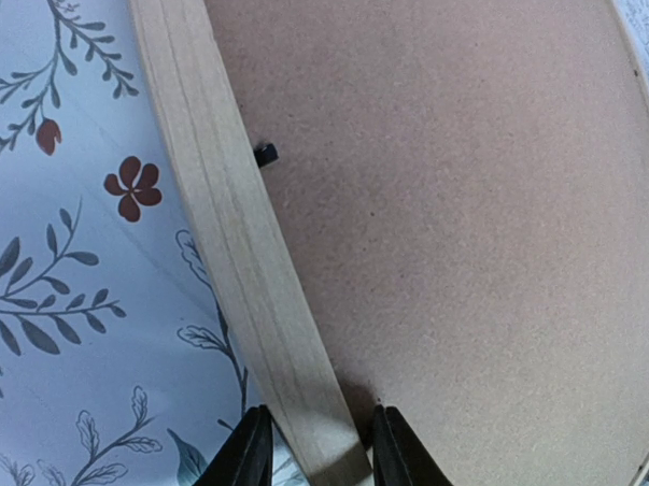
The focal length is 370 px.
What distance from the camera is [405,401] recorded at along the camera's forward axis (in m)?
0.112

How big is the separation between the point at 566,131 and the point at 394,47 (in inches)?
3.81

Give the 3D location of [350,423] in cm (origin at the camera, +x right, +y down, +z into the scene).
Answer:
(0.7, 5.2, 9.7)

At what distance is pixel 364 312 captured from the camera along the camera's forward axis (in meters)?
0.107

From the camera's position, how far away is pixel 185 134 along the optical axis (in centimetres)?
8.3

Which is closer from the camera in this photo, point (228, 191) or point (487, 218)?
point (228, 191)

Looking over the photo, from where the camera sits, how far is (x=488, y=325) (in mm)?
122

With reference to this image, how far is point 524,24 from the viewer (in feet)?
0.450

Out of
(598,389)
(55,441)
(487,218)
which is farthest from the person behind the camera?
(598,389)

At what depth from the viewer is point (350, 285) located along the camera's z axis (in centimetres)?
10.6

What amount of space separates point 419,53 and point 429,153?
0.124ft

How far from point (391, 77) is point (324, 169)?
0.134 feet

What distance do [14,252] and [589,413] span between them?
10.21 inches

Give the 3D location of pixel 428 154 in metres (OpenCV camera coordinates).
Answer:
(0.035, -0.029, 0.116)

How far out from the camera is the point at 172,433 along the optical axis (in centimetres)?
9.3

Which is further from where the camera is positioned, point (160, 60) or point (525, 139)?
point (525, 139)

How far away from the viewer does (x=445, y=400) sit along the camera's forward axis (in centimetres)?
11.6

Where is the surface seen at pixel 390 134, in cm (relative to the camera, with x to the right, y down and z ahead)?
(2.1, -3.4, 11.2)

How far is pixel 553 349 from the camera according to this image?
136 millimetres

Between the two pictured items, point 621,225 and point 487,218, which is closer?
point 487,218

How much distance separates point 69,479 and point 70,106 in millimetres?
113

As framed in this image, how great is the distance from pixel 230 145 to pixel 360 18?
67mm

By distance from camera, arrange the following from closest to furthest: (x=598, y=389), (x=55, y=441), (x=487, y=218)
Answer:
(x=55, y=441), (x=487, y=218), (x=598, y=389)
